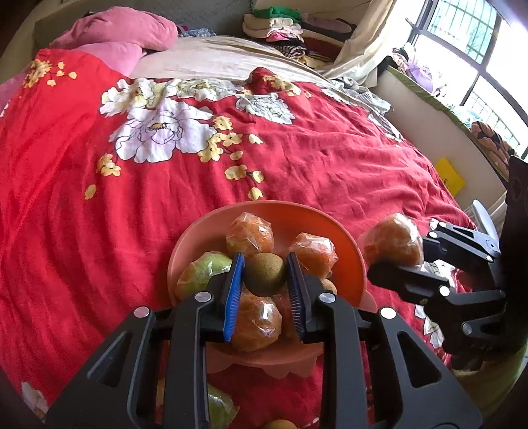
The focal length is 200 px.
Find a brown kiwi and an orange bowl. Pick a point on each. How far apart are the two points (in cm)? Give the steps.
Brown kiwi: at (265, 274), depth ≈ 10.7 cm
Orange bowl: at (350, 254), depth ≈ 16.6 cm
Offset across the image ≈ 7.6 cm
Depth offset = 16.6 - 10.7 = 5.9 cm
Straight-line distance = √(offset across the image² + depth offset²) = √(7.6² + 5.9²) = 9.6 cm
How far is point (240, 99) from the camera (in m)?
0.308
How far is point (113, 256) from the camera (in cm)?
12.3
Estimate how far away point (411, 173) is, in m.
0.294
